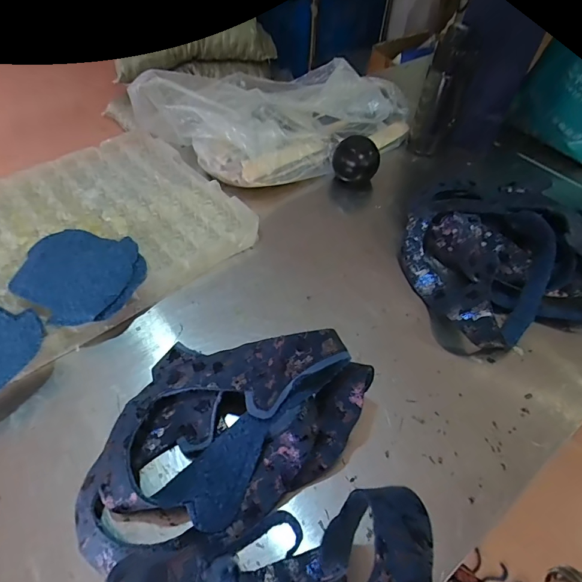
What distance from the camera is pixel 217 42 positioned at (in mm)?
2314

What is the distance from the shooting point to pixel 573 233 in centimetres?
54.6

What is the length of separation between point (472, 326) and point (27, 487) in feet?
1.691

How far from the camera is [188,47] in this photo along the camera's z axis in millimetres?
2278

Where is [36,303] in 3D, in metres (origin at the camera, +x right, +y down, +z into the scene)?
(-0.317, 0.015, 0.477)

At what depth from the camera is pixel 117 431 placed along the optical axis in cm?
38.7

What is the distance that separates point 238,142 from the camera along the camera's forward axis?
639 mm

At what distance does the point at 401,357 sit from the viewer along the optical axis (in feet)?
1.561

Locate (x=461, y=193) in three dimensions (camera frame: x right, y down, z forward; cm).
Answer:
(30.2, -17.3, 67.9)

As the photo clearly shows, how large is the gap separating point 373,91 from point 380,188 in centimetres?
21.8

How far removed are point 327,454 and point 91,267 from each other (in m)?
0.380

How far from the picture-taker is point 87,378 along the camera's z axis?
1.476 feet

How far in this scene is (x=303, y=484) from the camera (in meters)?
0.377

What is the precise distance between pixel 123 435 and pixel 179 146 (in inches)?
23.43

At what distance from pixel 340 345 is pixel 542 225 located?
0.348 m

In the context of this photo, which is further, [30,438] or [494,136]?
[494,136]

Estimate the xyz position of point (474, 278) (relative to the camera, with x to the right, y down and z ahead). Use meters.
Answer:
(0.259, -0.018, 0.540)

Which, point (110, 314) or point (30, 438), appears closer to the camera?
point (30, 438)

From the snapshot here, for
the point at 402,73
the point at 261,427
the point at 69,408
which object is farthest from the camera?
the point at 402,73

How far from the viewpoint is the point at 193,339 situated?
48.8 centimetres

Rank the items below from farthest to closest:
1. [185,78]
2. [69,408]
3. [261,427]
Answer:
[185,78], [69,408], [261,427]

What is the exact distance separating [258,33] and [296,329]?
2.502 metres

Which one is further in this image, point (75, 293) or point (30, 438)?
point (75, 293)
